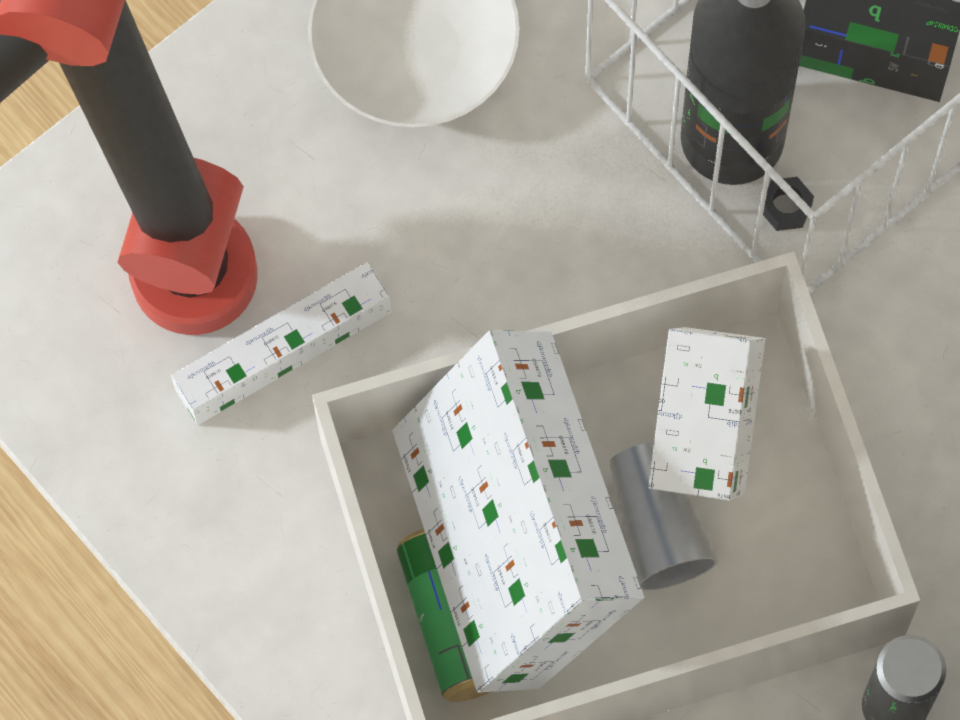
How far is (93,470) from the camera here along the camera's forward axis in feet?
9.319

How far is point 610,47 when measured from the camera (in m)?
2.953

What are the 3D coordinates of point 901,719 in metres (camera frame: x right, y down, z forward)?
(0.327, 0.279, 2.693)

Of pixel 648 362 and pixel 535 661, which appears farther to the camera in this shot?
pixel 648 362

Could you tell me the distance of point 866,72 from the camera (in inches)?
114.87

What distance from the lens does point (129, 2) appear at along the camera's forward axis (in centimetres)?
390.5

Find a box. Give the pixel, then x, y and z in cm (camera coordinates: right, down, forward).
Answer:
[282,343], at (-16.1, -1.3, 282.9)

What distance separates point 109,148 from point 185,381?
31.5 centimetres

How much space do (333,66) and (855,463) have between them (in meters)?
0.569

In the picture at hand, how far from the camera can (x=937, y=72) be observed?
9.441 ft

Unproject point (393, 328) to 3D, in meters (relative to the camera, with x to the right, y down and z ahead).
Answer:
(-0.072, -0.026, 2.876)

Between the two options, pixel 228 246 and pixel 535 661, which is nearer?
pixel 535 661

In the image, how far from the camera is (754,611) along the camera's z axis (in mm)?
2792

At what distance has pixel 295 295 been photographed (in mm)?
2886

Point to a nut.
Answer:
(786, 218)

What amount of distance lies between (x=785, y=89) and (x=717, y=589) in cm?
40.5

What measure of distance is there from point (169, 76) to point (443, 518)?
0.485 m

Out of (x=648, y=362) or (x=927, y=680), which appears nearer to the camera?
(x=927, y=680)

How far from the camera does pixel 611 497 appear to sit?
2824 millimetres
